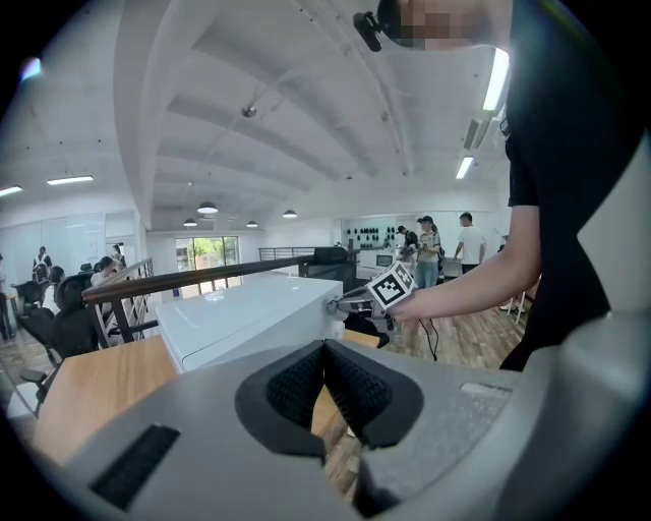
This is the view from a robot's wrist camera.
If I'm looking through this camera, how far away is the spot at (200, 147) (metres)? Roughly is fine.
2.6 m.
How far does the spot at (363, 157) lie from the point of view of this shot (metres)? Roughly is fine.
3.9 m.
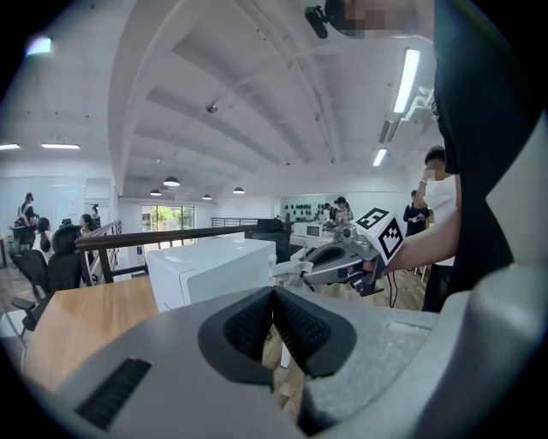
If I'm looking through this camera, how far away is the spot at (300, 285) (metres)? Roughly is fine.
0.2 m.
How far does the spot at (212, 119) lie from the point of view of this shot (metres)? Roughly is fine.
2.8 m.
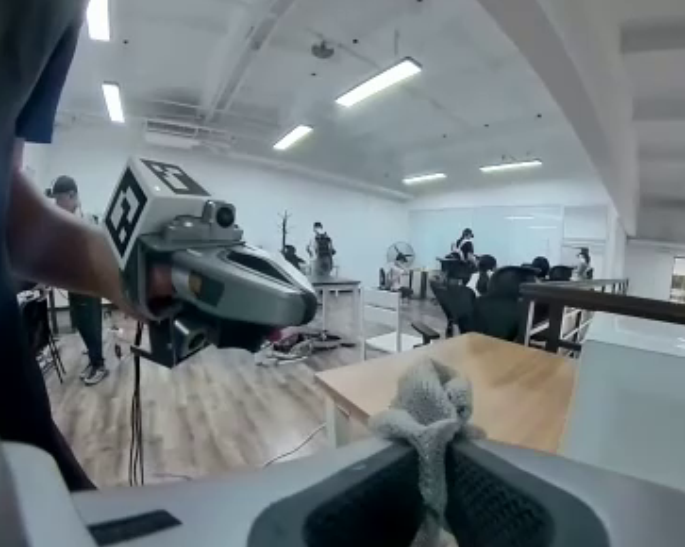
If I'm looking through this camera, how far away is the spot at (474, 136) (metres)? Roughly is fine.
5.1 m.
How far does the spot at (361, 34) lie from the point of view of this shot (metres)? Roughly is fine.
3.0 m.
